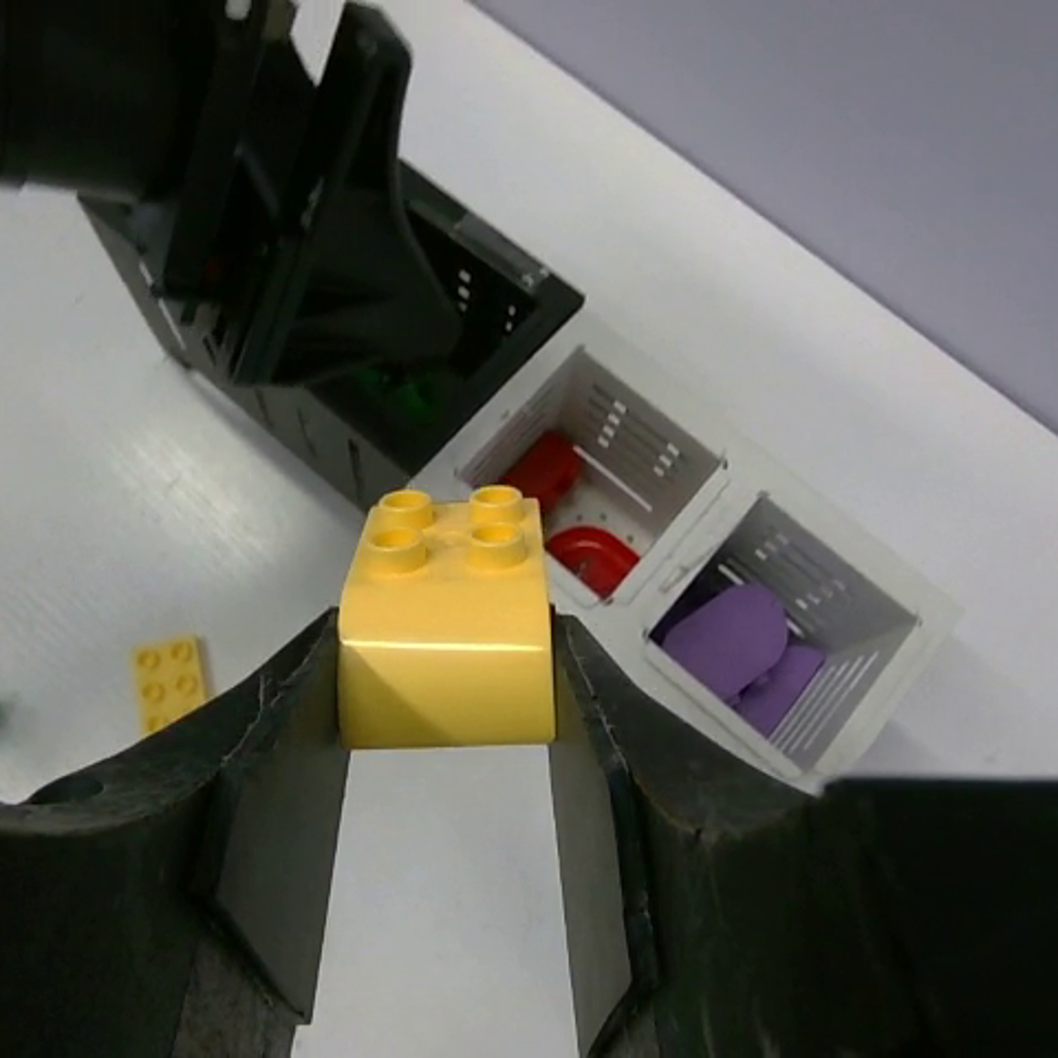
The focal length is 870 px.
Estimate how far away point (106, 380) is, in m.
0.47
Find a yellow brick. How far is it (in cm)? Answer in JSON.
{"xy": [446, 607], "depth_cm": 13.3}
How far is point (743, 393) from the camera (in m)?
0.49
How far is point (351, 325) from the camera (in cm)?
25.9
